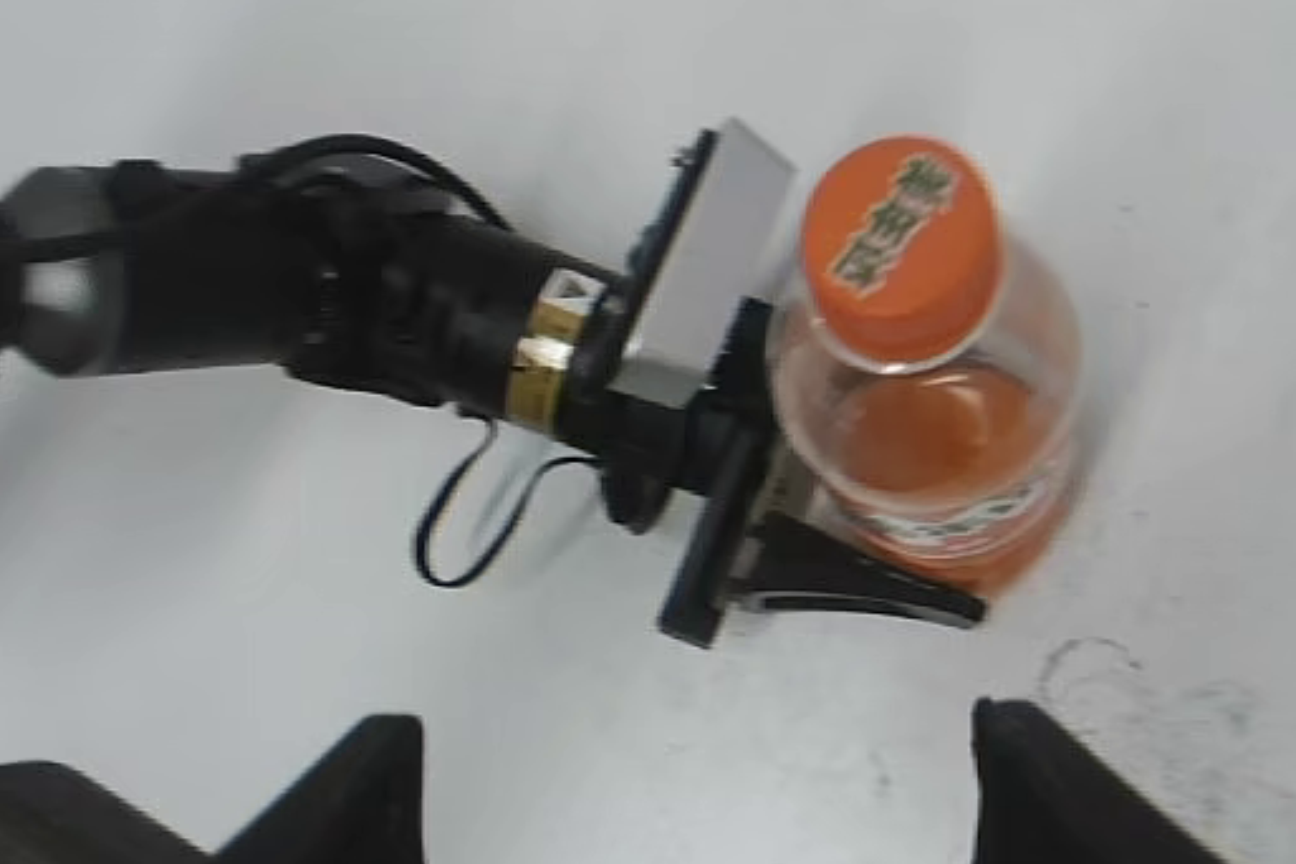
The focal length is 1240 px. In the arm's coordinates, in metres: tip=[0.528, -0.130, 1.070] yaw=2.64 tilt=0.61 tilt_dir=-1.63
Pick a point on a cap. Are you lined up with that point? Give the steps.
Cap: at (905, 236)
Where the gripper would land if lowered straight down: (945, 725)
Error right in the image ≈ 0.015 m, after correcting for the viewing angle (in raw pixels, the point is left of the landing spot)
Error up in the image ≈ 0.077 m
Image right, in the arm's axes = (cos(yaw), sin(yaw)) = (cos(2.64), sin(2.64)) = (-0.877, 0.481)
Image up, in the arm's axes = (-sin(yaw), cos(yaw)) = (-0.481, -0.877)
Move = error right · image right + error up · image up = 0.015 · (-0.877, 0.481) + 0.077 · (-0.481, -0.877) = (-0.050, -0.060) m
New position = tip + move = (0.528, -0.130) + (-0.050, -0.060) = (0.478, -0.190) m
Length of the move = √((-0.050)² + (-0.060)²) = 0.078 m
Lined up (within 0.02 m)? 0.078 ≥ 0.02, so no
